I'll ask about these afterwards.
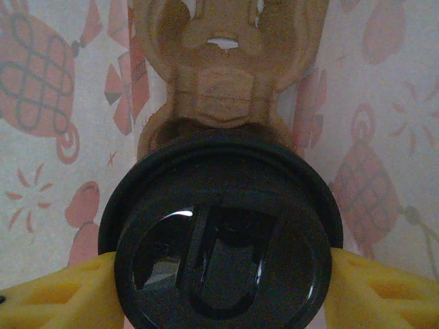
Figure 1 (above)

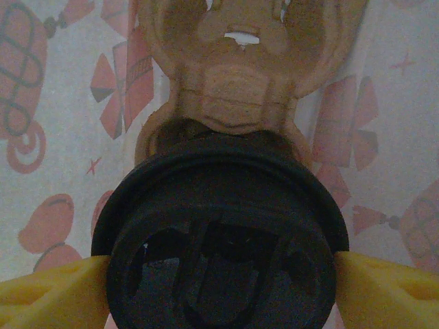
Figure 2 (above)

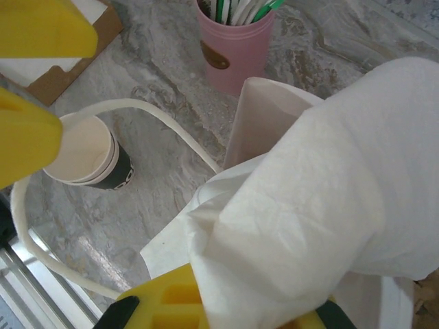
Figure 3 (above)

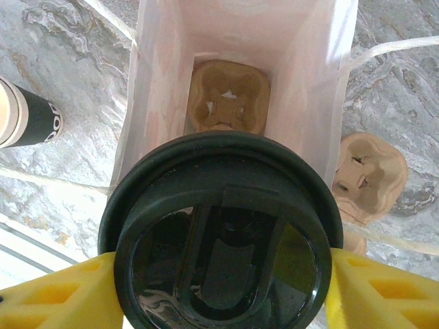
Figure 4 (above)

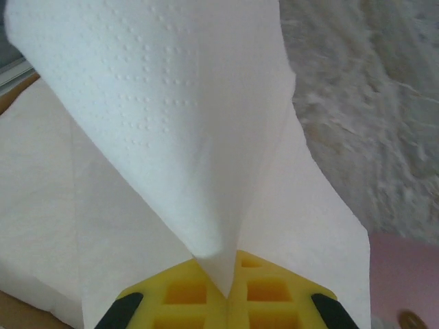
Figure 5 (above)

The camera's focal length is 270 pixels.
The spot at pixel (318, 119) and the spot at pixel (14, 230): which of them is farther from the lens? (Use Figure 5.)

the spot at pixel (318, 119)

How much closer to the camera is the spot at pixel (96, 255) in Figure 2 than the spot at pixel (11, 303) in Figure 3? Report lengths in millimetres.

293 mm

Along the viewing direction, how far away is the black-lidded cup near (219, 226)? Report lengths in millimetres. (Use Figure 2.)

74 mm

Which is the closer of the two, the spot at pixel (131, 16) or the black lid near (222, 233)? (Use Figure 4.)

the black lid near (222, 233)

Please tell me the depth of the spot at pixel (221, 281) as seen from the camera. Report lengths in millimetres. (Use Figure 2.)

80 mm

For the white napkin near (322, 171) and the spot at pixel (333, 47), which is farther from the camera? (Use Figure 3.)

the spot at pixel (333, 47)

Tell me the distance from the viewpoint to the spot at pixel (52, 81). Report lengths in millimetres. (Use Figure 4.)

386 mm

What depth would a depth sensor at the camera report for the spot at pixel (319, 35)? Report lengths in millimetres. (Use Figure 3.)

499 mm

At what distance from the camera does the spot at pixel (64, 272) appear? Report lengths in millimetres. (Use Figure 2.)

77 mm

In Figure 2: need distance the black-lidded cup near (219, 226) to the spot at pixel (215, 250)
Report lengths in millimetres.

8 mm

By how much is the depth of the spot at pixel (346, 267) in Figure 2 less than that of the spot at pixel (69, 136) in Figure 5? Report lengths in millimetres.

147 mm

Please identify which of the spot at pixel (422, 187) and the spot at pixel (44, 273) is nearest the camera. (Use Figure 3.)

the spot at pixel (422, 187)

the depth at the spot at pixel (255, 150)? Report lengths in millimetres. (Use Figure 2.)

85 mm

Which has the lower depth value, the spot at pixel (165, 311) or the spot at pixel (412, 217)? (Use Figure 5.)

the spot at pixel (165, 311)

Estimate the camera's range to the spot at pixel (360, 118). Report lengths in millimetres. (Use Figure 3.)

67 mm

